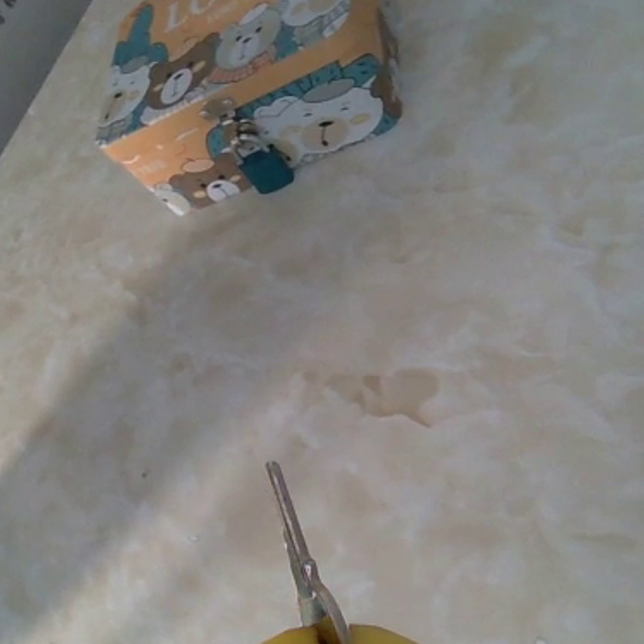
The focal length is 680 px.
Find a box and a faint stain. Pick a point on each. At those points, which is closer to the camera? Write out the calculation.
Box: at (253, 69), depth: about 35.4 cm
Faint stain: at (390, 395), depth: about 32.2 cm
Depths: 32.2 < 35.4
Closer to the camera: faint stain
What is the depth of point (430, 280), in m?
0.34
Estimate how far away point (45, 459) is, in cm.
43.2
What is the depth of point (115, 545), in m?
0.37
